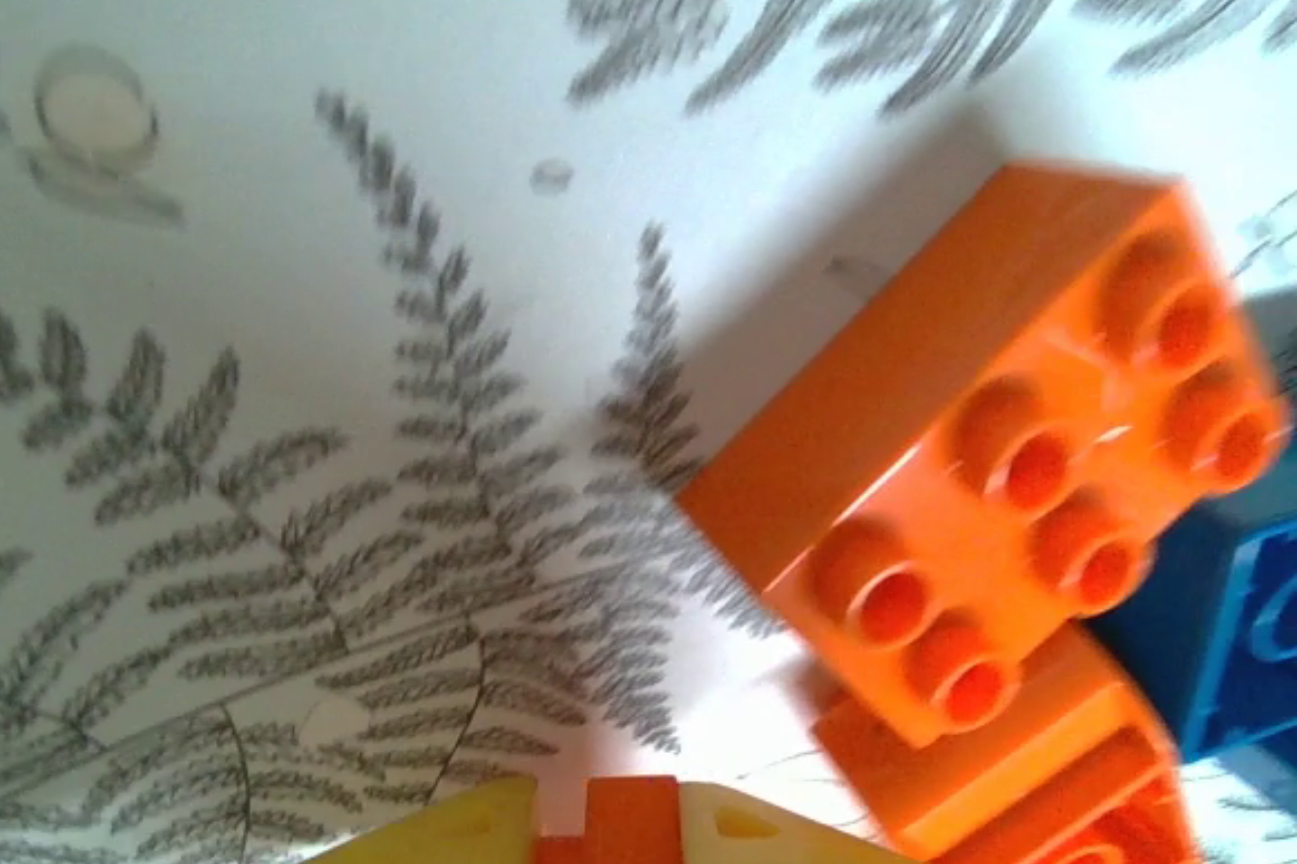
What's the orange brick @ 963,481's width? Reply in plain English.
The real width of the orange brick @ 963,481 is roughly 4.5 cm.
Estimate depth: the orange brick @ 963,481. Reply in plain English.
The distance between the lens and the orange brick @ 963,481 is 7.4 cm.
